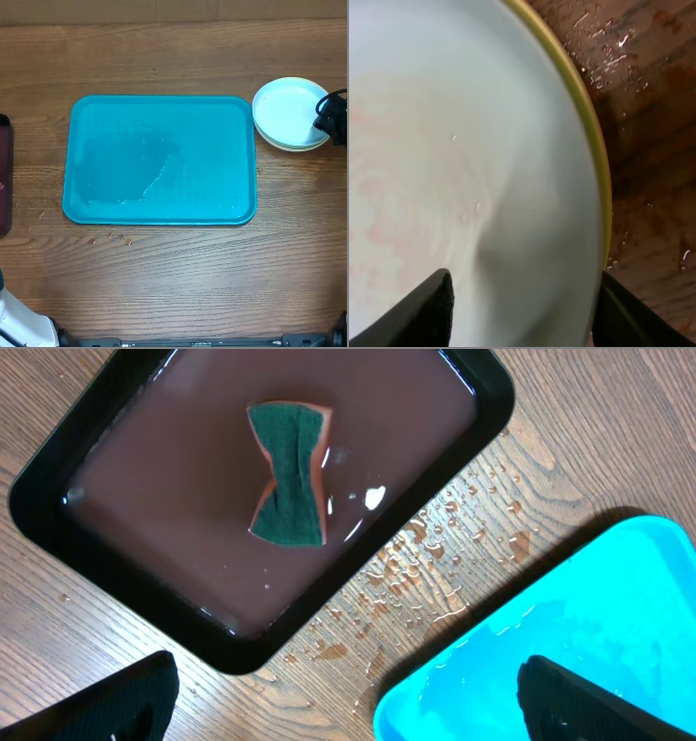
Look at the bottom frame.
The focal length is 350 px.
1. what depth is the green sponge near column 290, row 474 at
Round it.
22cm.
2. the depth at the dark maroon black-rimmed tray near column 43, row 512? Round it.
23cm.
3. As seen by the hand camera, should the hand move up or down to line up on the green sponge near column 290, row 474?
Up.
